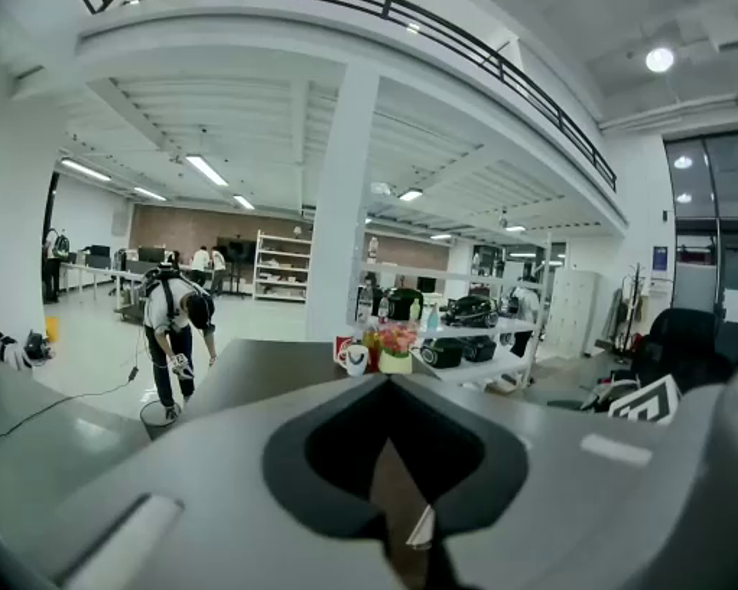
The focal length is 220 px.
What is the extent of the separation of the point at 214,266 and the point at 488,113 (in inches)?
208.81

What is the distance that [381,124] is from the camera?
1651 millimetres

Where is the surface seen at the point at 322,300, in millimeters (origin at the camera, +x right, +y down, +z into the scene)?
(-230, 30, 1076)

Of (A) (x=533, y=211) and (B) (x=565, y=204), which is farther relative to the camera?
(A) (x=533, y=211)

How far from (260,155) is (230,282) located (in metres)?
3.03

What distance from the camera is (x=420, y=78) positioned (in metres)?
0.93

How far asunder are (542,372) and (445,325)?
2.20 m

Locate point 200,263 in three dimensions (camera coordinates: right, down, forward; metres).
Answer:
(-3.647, -0.608, 4.062)

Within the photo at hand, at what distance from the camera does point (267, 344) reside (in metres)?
0.88

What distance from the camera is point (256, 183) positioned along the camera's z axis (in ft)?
11.76

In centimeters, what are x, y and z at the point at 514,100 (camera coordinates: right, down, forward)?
(108.3, -145.8, 104.7)

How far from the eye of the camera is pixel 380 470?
0.37m

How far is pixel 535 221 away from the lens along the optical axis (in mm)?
3650

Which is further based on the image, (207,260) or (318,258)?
(207,260)

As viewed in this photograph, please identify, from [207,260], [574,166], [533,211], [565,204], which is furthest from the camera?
[207,260]

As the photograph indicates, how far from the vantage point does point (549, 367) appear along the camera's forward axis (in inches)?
103.46

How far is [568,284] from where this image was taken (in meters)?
3.37

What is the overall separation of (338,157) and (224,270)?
4579 millimetres

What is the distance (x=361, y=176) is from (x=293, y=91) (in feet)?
3.26

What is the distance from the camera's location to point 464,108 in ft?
3.43

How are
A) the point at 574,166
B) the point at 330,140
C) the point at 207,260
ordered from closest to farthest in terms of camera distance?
the point at 330,140, the point at 574,166, the point at 207,260

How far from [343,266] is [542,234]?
523.2 centimetres
